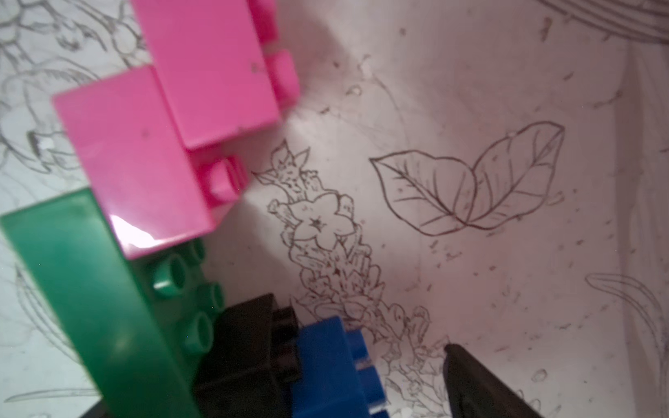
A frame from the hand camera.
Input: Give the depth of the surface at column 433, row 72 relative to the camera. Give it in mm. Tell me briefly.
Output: In this image, the depth of the surface at column 433, row 72 is roughly 87mm.
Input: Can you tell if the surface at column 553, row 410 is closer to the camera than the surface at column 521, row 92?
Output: Nope
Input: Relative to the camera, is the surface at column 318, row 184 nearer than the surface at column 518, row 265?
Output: Yep
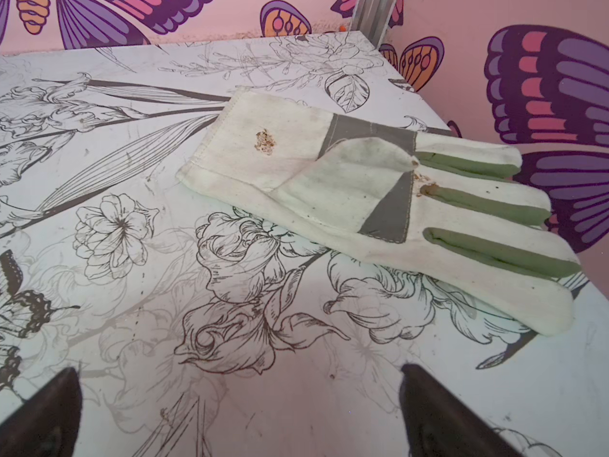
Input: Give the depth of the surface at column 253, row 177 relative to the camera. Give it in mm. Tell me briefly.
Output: In this image, the depth of the surface at column 253, row 177 is roughly 234mm.
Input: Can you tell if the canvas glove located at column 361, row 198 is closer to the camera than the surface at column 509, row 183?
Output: Yep
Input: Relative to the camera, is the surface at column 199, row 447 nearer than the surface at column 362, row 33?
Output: Yep
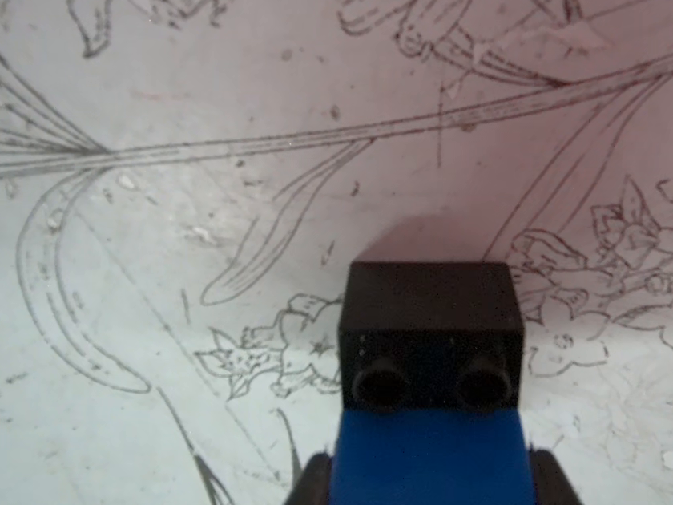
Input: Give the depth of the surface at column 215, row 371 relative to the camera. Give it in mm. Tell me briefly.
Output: In this image, the depth of the surface at column 215, row 371 is roughly 126mm.
